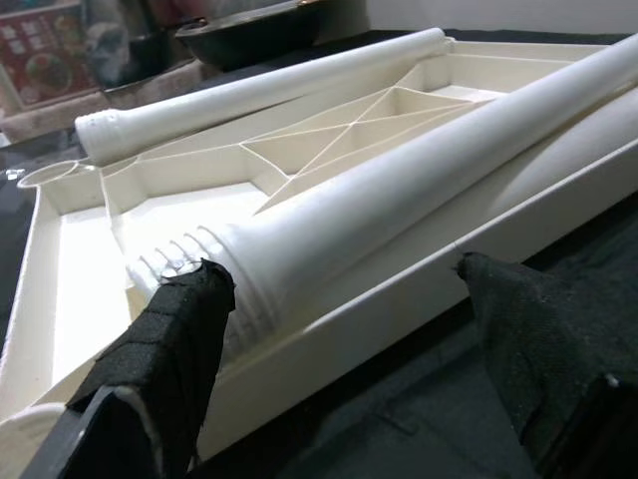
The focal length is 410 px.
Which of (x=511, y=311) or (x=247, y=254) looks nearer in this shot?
(x=511, y=311)

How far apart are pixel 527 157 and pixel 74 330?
255 millimetres

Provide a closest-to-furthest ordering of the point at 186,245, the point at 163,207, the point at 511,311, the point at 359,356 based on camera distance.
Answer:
the point at 511,311
the point at 186,245
the point at 359,356
the point at 163,207

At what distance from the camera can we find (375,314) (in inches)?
6.42

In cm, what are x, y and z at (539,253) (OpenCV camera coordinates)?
(11.5, 0.8, 21.1)

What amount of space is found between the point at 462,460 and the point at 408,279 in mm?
66

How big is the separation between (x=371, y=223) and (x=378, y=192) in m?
0.014

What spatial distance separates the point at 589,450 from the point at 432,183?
0.131m

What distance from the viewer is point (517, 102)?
21.0 cm

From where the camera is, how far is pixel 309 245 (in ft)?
0.482

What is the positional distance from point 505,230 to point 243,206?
194 millimetres

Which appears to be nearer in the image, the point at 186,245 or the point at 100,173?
the point at 186,245

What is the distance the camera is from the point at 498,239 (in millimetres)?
184

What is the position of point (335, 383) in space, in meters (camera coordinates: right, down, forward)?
(0.006, 0.063, 0.175)

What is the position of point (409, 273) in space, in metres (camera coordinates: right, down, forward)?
(0.035, 0.014, 0.163)

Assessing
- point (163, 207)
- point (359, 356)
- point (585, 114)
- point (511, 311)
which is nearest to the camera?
point (511, 311)

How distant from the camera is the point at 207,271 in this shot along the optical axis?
0.095m

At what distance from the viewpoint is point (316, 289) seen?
0.151 meters

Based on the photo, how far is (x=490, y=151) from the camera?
0.641 feet

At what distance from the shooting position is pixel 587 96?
0.755 ft

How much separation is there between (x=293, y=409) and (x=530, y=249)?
0.137m

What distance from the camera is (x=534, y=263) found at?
0.672 ft
